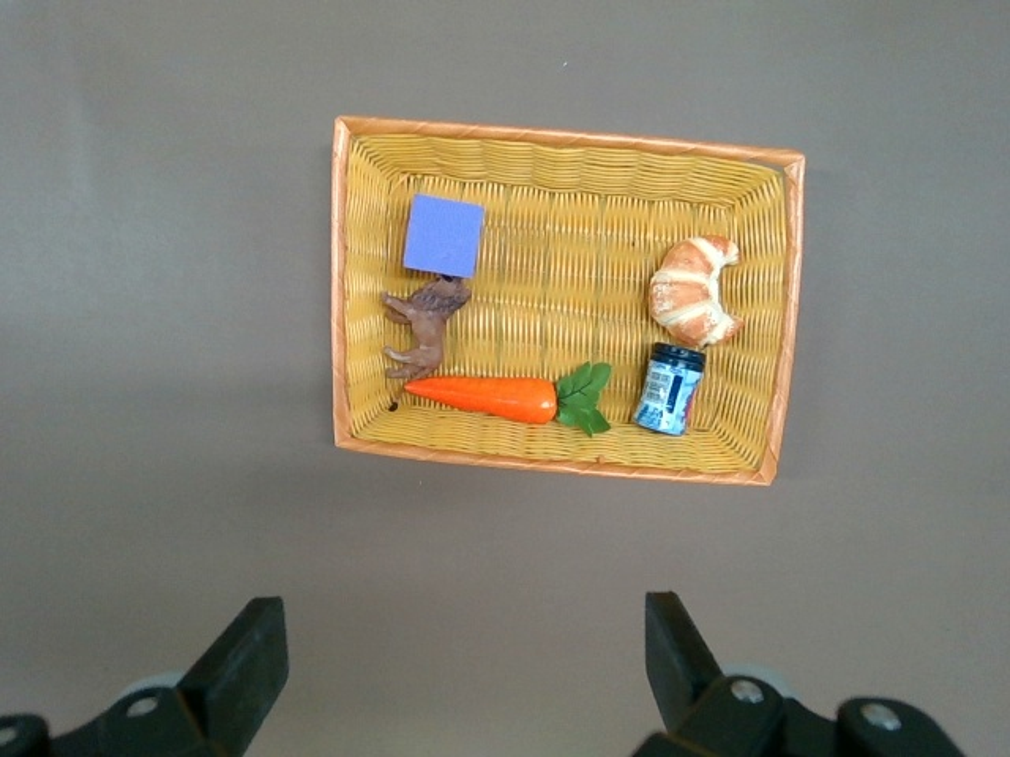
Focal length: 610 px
Q1. Hey, how wide's the yellow wicker tray at (584, 208)?
A1. 0.394 metres

Q2. Give the depth of the yellow wicker tray at (584, 208) relative to the camera.
A2. 0.565 metres

